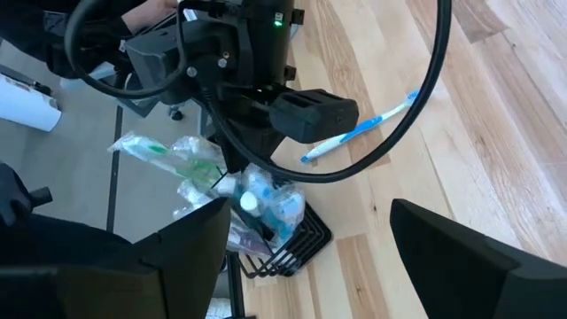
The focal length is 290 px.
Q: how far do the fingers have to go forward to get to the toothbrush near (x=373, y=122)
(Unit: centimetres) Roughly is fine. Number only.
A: 27
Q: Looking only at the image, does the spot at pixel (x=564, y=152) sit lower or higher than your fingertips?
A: higher
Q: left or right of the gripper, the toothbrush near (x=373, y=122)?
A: right
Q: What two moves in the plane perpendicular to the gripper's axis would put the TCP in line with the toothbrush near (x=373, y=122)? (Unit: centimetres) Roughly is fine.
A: right 10 and down 3
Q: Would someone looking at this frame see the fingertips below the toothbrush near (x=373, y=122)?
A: yes
